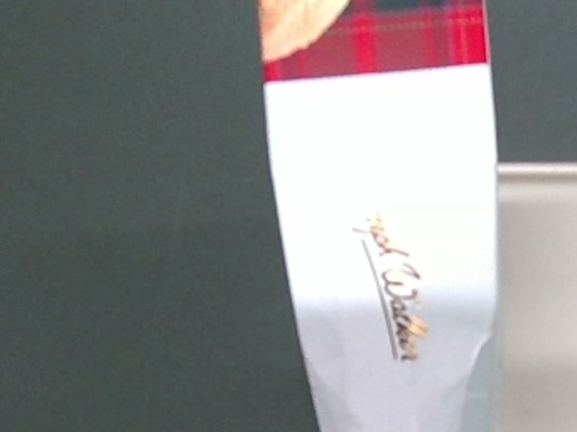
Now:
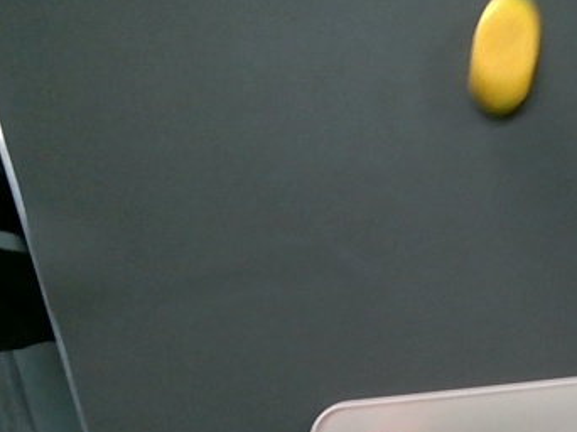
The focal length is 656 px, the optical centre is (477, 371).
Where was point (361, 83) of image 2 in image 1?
out of view
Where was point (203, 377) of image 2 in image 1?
[100, 135]
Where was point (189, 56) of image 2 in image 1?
out of view
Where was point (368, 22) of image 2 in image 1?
out of view
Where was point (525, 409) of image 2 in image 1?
out of view
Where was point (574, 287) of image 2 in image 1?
out of view
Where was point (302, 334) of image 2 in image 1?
hidden
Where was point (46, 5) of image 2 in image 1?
out of view
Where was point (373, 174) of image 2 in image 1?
out of view
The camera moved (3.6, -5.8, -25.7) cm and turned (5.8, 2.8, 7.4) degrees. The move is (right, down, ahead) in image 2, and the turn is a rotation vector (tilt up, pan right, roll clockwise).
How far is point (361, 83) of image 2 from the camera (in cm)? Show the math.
Match in image 1: out of view, so can't triangulate
Estimated depth ≈ 50.5 cm
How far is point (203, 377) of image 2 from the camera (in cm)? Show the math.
Match in image 1: (100, 135)
Lens distortion: small
Corrected for the turn = (100, 135) rotated by (-5.8, -2.8, -7.4) degrees = (44, 254)
Disparity in x = 44 - 203 = -159 px
Pixels from centre = 44 - 477 = -433 px
Depth = (focal length * move right - pixels from centre * move ahead) / disparity = (656 * 3.6 - (-433) * (-25.7)) / (-159) = (2361.6 - 11128.1) / (-159) = -8766.5 / (-159) = 55.1 cm
